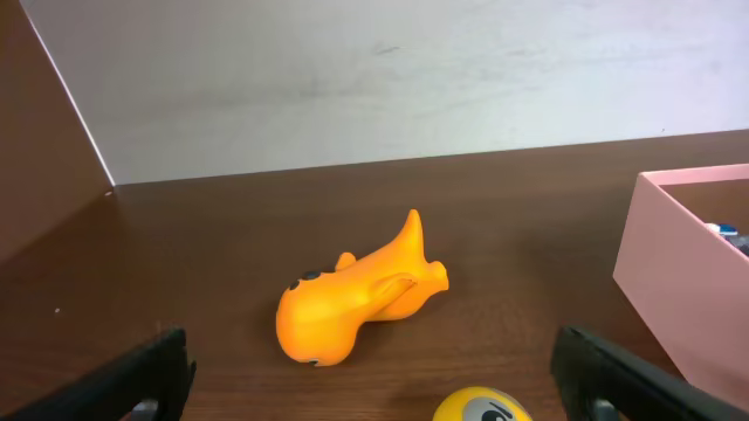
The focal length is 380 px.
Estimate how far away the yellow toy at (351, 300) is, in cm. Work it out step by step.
Physical size ~ 12.8 cm
Edges: (281, 343), (424, 256)
Apparent size = sqrt((424 - 281)**2 + (343 - 256)**2) = 167 px
Distance = focal length * physical size / apparent size = 380 * 12.8 / 167 = 29.1 cm
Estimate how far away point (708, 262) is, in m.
0.22
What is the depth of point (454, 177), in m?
0.54
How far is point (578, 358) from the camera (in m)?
0.08
